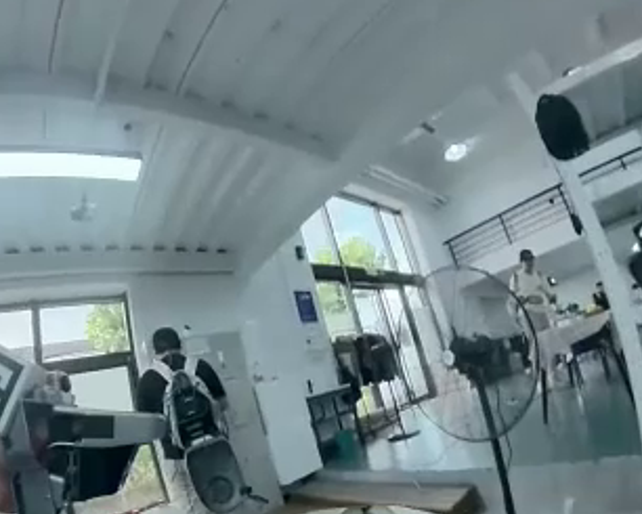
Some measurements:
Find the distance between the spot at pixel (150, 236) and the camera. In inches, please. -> 122.3
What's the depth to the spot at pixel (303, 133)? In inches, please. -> 97.9
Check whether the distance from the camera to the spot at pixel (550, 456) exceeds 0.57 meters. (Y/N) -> Y
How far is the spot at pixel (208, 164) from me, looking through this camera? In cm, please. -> 253.5
